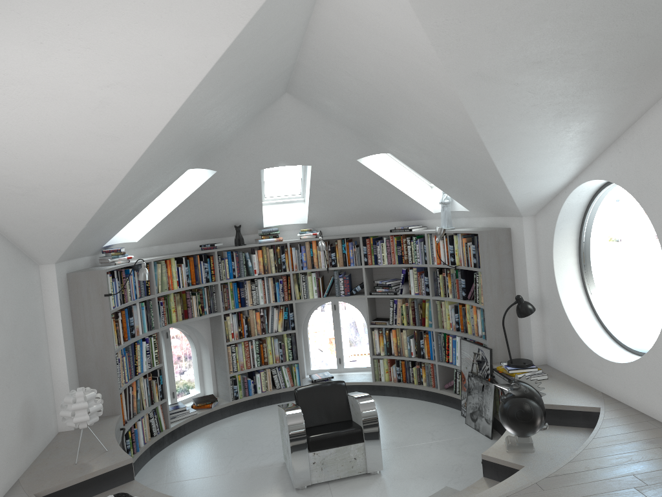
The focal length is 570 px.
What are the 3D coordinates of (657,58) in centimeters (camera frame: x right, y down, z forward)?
(191, -101, 334)

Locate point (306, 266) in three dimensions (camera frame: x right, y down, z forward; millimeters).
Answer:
(-311, 458, 7362)

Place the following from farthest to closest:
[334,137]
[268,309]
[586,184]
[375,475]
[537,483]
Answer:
[268,309]
[334,137]
[375,475]
[586,184]
[537,483]

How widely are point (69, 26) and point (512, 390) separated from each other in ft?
12.0

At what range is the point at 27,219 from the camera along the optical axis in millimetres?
4104

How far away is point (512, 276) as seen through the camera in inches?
232

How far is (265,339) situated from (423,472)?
282 centimetres

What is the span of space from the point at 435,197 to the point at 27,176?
14.7 feet

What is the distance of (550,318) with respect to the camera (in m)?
5.51

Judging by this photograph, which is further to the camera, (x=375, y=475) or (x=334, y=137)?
(x=334, y=137)

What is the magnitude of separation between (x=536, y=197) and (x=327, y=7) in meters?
2.92

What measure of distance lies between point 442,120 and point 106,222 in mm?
2944

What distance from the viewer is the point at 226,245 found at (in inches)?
291

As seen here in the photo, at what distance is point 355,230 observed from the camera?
24.8 ft

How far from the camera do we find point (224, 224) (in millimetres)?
7101

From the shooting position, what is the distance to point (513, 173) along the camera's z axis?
15.0ft

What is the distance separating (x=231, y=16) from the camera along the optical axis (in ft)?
8.34

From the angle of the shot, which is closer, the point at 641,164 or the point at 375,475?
the point at 641,164

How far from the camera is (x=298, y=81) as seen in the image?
4865 mm

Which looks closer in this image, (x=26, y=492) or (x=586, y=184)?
(x=26, y=492)

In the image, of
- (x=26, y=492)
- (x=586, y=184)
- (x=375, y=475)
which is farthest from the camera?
(x=375, y=475)

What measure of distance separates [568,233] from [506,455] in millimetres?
2175

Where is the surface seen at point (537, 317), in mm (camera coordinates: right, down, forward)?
(2035, 848, 5647)
